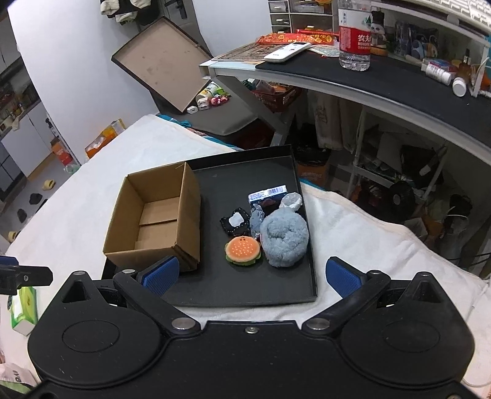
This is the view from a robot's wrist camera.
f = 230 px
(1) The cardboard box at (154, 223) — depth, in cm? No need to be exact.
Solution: 46cm.
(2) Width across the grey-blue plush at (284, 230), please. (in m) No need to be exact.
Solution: 0.07m.
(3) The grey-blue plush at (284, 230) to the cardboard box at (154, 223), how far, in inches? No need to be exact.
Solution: 11in.
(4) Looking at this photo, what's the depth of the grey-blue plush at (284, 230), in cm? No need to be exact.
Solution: 34cm.
